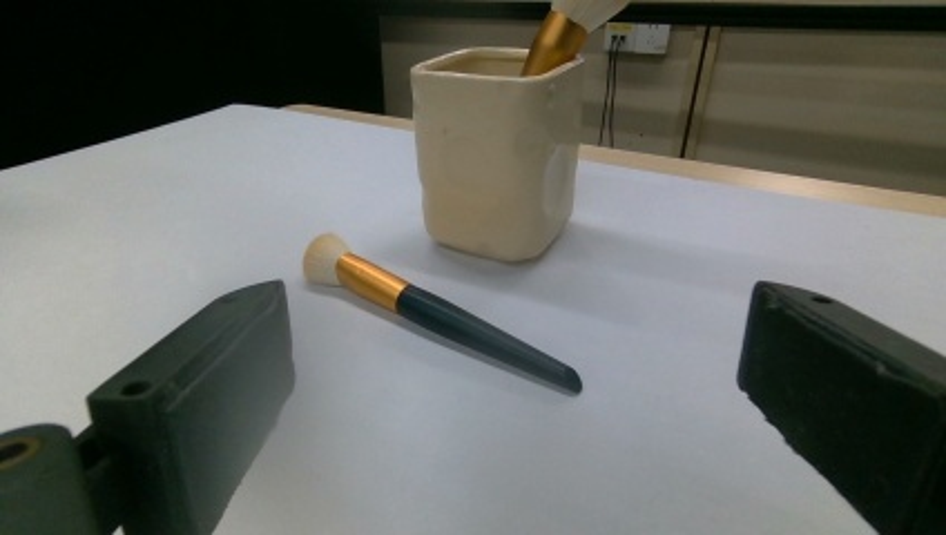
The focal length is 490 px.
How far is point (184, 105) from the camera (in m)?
1.113
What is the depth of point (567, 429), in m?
0.190
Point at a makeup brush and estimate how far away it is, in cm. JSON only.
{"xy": [333, 268], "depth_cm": 26.7}
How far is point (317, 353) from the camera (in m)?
0.232
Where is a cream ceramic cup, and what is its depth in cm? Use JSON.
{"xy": [498, 117], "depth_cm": 24.1}
